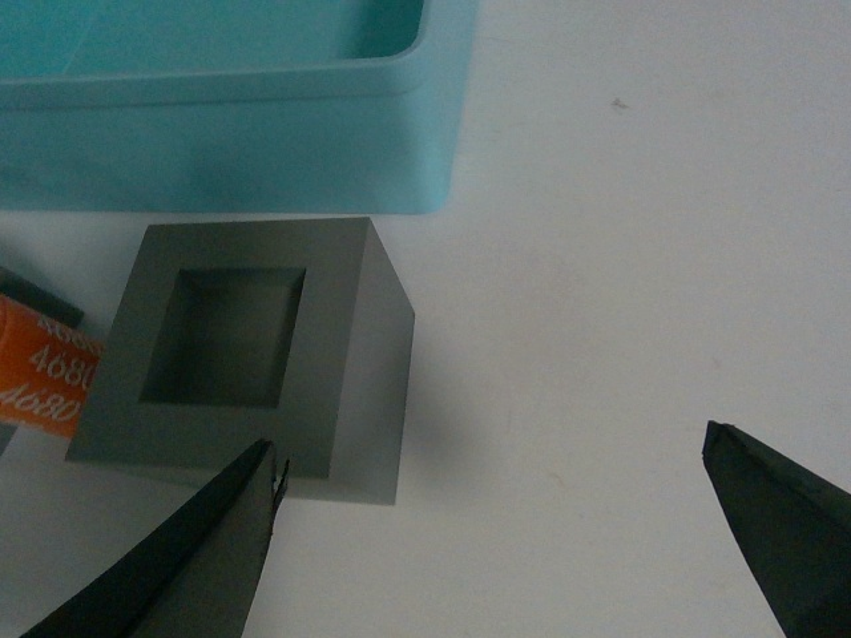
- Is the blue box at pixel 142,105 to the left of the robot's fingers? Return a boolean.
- True
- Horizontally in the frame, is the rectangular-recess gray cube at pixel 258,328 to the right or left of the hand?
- Left
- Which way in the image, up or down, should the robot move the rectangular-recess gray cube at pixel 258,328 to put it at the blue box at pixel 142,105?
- Up
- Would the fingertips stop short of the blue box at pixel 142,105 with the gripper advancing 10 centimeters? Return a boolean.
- True
